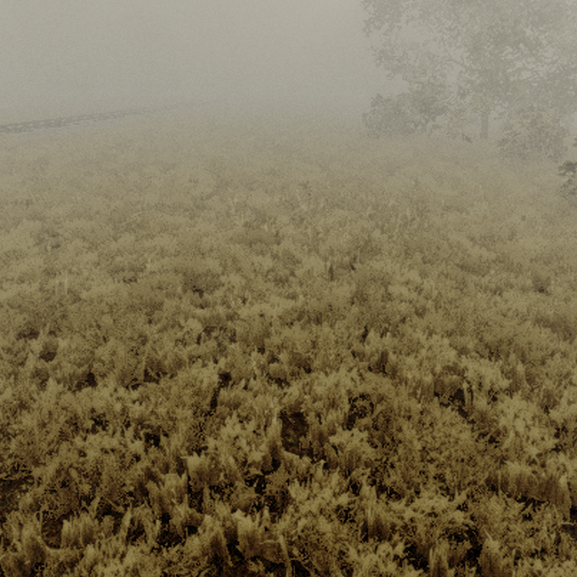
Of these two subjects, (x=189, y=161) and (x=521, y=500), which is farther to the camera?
(x=189, y=161)

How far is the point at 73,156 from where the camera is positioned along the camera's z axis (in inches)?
724

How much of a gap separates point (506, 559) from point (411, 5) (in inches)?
1084

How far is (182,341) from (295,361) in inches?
66.2

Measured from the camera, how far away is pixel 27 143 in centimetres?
2103

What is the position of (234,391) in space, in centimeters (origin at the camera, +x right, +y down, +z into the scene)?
(-58, 109, 522)

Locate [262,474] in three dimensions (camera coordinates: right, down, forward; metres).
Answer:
(-0.22, 1.62, 4.33)

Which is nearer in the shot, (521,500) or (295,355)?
(521,500)

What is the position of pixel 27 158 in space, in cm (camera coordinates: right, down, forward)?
(-975, -497, 1725)

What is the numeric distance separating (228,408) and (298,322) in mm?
1854

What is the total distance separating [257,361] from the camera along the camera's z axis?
6.05 meters

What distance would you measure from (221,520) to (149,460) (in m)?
0.96

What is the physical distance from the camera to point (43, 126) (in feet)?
82.6

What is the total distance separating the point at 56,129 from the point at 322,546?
89.6 ft

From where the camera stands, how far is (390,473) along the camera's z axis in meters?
4.28

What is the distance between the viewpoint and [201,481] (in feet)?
14.7

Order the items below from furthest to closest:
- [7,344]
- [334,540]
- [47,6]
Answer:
[47,6] > [7,344] > [334,540]

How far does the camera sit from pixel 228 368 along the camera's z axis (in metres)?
5.72

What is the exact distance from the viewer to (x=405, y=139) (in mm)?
25178

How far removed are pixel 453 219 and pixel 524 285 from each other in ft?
10.8

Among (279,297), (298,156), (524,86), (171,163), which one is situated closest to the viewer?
(279,297)

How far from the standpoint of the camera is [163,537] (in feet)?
13.4

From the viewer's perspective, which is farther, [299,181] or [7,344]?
[299,181]
